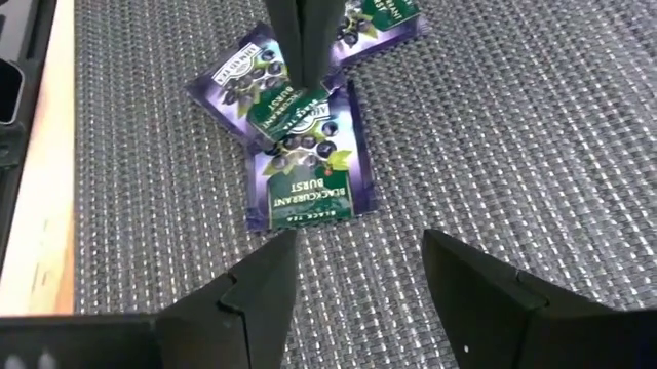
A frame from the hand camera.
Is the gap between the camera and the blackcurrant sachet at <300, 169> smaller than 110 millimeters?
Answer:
no
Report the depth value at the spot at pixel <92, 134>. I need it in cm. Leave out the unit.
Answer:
21.9
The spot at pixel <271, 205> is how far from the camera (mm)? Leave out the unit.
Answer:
176
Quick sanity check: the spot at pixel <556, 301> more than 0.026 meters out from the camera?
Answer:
yes
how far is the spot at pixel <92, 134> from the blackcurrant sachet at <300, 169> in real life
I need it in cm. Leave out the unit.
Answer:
15.0
